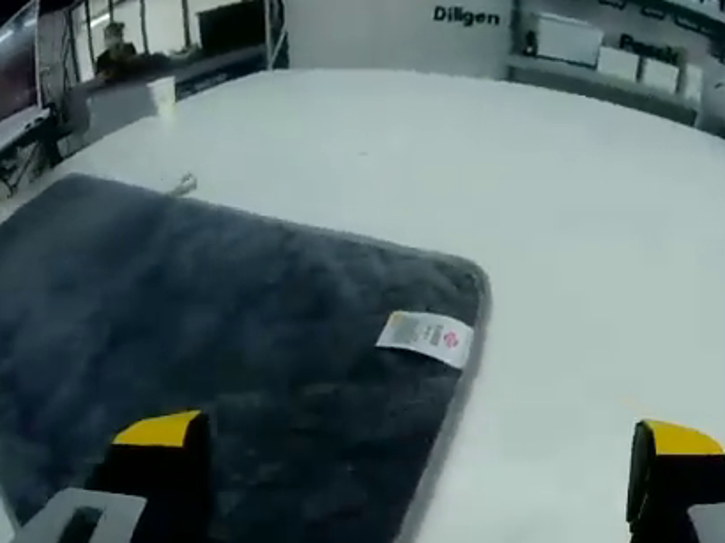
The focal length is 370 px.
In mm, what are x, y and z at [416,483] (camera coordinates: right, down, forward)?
(21, 93, 144)

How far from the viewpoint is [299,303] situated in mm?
239

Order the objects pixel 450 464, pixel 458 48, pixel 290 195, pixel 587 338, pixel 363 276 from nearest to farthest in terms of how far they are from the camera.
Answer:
pixel 450 464
pixel 587 338
pixel 363 276
pixel 290 195
pixel 458 48

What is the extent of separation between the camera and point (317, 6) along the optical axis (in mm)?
2266

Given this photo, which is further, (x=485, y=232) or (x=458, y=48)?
(x=458, y=48)

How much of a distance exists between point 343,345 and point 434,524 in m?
0.109

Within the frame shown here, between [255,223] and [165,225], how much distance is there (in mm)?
103

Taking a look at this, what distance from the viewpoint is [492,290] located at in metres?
0.240

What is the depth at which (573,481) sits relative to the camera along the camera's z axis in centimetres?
13.3

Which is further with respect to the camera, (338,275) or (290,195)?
(290,195)

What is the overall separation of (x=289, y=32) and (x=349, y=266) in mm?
2893

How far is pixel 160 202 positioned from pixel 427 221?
0.294 metres

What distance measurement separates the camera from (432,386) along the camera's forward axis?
18.3 cm

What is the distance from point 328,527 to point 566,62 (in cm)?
227.3

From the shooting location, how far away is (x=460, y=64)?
2268mm

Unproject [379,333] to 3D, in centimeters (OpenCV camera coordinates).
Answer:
(0.9, 3.6, 21.4)

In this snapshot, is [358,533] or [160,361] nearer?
[358,533]

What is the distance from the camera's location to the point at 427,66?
237.0 centimetres

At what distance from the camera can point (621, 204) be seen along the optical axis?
1.070 ft

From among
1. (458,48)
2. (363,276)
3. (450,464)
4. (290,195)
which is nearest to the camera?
(450,464)

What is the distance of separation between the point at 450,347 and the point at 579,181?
0.300 metres

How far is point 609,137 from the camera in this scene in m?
0.509

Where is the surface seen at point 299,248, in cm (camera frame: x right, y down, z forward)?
(-4.9, -1.7, 28.8)
